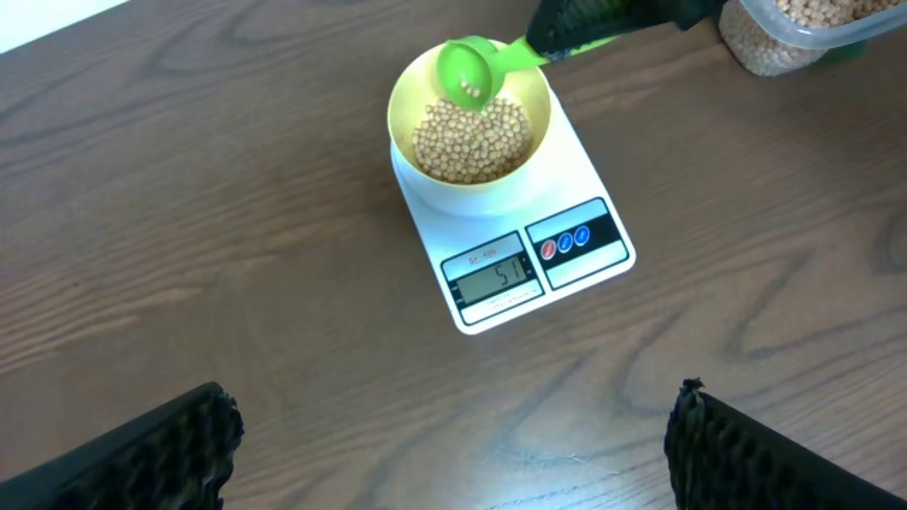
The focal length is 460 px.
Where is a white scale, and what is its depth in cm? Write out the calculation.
Position in the image: (520, 257)
Opposite edges: (424, 245), (597, 174)
Apparent span = √((597 − 424)² + (245 − 174)²) = 187 px
Physical span ≈ 15.1 cm
Distance from the camera = focal length × physical span / apparent span = 460 × 15.1 / 187 = 37.1 cm
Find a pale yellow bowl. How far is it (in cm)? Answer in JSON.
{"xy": [417, 92], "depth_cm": 35.9}
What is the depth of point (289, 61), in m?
0.454
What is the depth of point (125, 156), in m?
0.442
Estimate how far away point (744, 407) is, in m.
0.338
